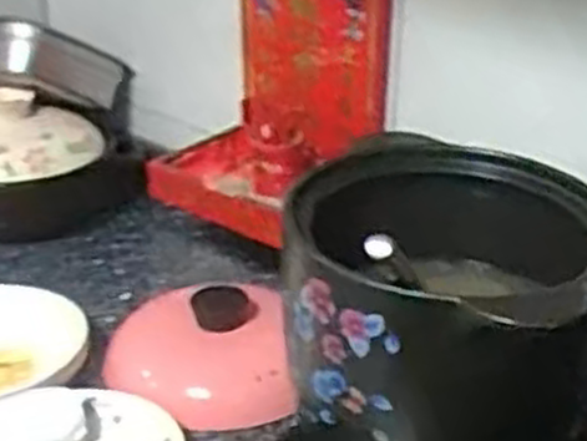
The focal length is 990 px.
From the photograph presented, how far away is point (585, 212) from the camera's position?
823mm

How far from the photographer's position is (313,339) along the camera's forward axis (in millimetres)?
723

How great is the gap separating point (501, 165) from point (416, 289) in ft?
0.685

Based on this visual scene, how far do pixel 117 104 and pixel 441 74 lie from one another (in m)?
0.541

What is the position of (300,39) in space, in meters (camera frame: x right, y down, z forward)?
(0.012, -0.213, 1.207)

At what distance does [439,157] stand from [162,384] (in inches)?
15.79

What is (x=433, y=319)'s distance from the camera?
642 millimetres

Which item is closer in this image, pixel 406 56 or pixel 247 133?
pixel 406 56

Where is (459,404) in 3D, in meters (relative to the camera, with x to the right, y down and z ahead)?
(0.116, 0.129, 0.682)

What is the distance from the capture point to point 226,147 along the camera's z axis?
4.112 feet

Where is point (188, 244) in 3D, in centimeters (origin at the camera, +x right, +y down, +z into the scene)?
(-13.5, 3.4, 135.0)

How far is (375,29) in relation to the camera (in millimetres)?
1111

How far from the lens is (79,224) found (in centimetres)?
135.2

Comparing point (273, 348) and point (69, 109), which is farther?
point (69, 109)

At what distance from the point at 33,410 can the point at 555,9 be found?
639 mm

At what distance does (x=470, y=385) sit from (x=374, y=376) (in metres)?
0.069

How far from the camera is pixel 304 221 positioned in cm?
79.1

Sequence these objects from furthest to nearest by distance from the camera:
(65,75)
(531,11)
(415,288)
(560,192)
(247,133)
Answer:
(65,75) > (247,133) > (531,11) > (560,192) > (415,288)

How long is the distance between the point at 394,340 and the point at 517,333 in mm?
85

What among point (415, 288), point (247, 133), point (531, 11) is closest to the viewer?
point (415, 288)

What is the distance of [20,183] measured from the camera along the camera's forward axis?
4.328 feet

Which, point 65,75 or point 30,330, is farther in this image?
point 65,75

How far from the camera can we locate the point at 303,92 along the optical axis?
3.983 ft
